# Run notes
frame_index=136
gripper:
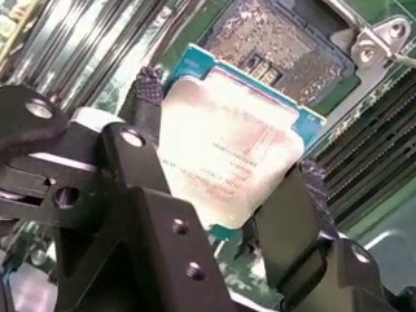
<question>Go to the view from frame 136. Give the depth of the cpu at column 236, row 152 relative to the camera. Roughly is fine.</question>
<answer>It's 147 millimeters away.</answer>
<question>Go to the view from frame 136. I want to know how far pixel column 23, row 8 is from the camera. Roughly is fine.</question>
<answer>185 millimeters, roughly.</answer>
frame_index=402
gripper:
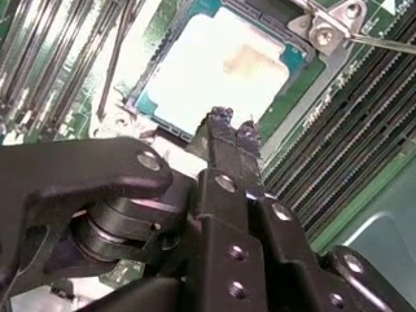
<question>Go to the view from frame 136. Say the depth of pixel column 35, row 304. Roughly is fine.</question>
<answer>The depth is 286 millimeters.</answer>
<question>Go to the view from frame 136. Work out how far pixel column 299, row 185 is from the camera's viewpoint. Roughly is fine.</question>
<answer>The depth is 145 millimeters.</answer>
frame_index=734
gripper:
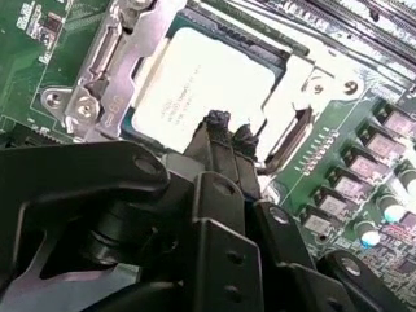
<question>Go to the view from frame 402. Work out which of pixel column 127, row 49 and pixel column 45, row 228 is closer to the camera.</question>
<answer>That's pixel column 45, row 228.</answer>
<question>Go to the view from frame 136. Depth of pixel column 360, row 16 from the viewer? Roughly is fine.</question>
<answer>That's 188 millimeters.</answer>
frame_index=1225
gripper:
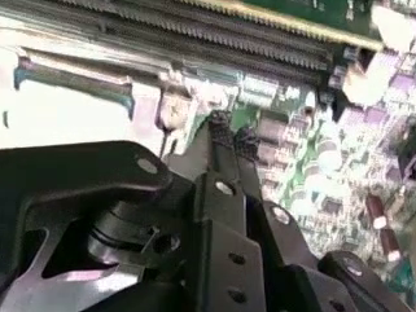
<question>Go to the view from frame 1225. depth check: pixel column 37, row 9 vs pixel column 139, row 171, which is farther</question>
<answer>Probably pixel column 37, row 9.</answer>
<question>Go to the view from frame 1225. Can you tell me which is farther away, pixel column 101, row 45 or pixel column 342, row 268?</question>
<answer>I think pixel column 101, row 45.</answer>
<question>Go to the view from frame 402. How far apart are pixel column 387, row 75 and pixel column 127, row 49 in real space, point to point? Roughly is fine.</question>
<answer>Somewhere around 99 millimeters.</answer>
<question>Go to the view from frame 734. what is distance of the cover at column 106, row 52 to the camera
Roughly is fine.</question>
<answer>It's roughly 177 millimeters from the lens.</answer>
